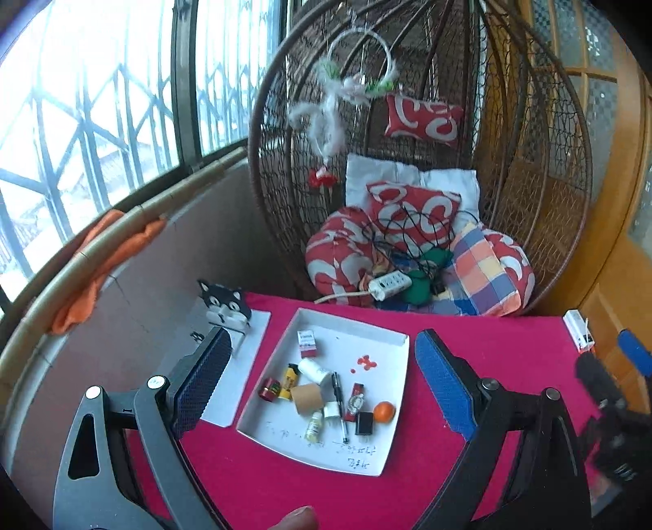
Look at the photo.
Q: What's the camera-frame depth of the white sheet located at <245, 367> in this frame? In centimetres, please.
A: 46.2
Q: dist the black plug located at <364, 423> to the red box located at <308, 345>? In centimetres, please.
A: 18.9
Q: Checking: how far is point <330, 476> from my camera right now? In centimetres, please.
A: 30.2
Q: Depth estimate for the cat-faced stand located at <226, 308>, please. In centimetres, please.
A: 50.9
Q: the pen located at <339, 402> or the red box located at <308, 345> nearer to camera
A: pen
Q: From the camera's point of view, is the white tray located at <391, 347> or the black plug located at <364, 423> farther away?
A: white tray
